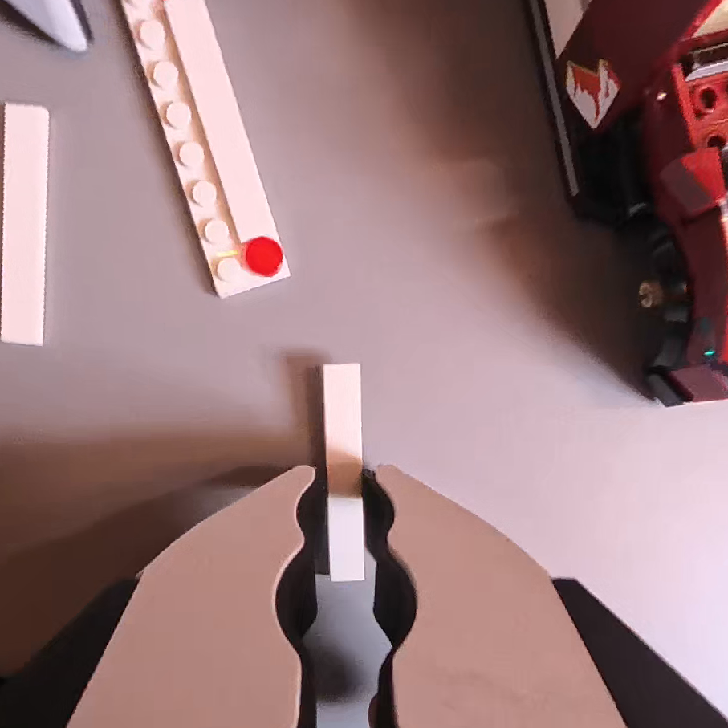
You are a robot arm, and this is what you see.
the narrow white tile located at [343, 411] depth value: 144 mm
depth reading for the loose tile located at [24, 223]: 147 mm
distance between the narrow white tile located at [343, 411] and the plate located at [201, 124]: 67 mm
